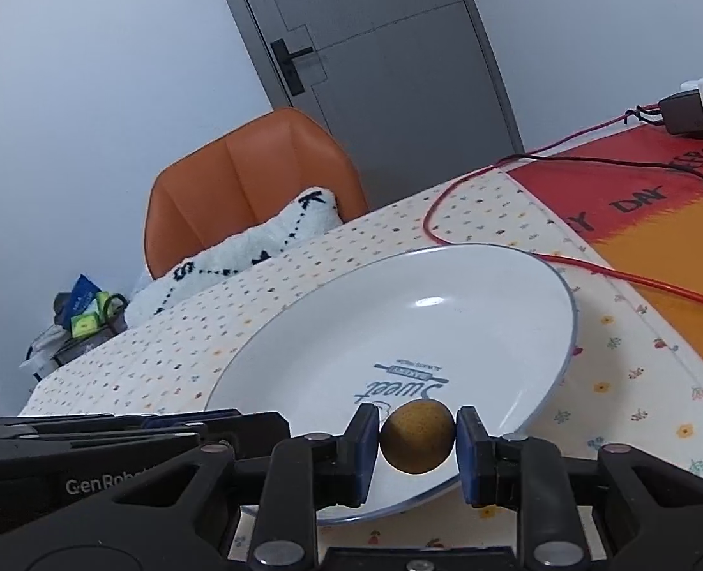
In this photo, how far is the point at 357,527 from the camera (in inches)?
7.54

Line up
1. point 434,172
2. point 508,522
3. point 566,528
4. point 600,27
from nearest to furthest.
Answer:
point 566,528 → point 508,522 → point 600,27 → point 434,172

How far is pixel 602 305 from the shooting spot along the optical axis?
0.788 feet

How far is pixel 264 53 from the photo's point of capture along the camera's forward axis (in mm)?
1672

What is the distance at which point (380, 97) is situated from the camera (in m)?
1.764

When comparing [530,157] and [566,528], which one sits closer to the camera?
[566,528]

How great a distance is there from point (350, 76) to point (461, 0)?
542 millimetres

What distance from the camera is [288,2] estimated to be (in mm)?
1592

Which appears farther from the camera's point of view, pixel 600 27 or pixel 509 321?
pixel 600 27

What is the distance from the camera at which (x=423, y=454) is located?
120 millimetres

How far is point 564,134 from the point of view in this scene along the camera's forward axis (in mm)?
1390

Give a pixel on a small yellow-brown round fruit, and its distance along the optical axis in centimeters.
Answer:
(417, 437), 12.0 centimeters

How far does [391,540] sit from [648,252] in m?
0.239

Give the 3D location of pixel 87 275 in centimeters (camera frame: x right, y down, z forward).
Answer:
(-125.7, -5.4, 201.2)

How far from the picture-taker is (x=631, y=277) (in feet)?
0.805

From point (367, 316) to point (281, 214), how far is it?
0.653 m

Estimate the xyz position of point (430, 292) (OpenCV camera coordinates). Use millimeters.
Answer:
(50, 4, 301)

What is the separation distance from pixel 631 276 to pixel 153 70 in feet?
6.354
